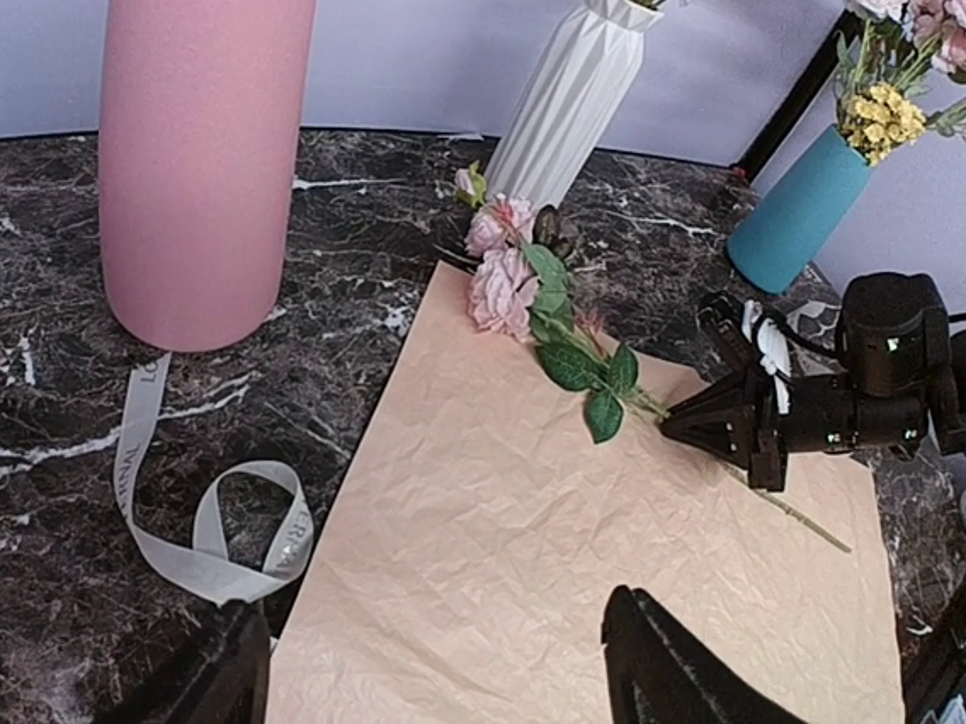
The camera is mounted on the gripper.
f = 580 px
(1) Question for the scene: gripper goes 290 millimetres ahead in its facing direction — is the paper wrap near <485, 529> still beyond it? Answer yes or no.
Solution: no
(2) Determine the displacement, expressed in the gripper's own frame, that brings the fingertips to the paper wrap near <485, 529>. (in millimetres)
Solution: right by 34 millimetres, down by 172 millimetres, forward by 199 millimetres
